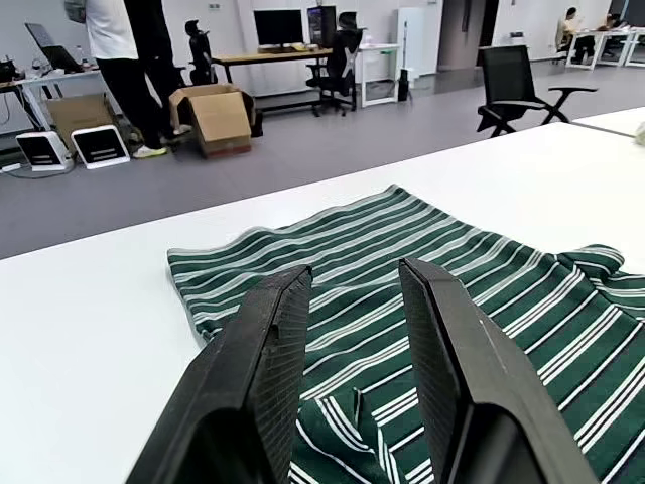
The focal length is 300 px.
please estimate depth for the spot at pixel (225, 237)
Measure in centimetres.
=> 40.1 cm
Please report the distance between the lens and the spot at pixel (544, 325). Measure in centimetres.
=> 24.8 cm
I need to know which of the spot at pixel (525, 315) and the spot at pixel (516, 202) is farther from the camera.
=> the spot at pixel (516, 202)
Please report the distance between the lens and the spot at pixel (617, 160). Measure in centimetres.
=> 53.1 cm
At what distance from the camera does the spot at pixel (21, 397) appear (centimetres)?
=> 22.5 cm
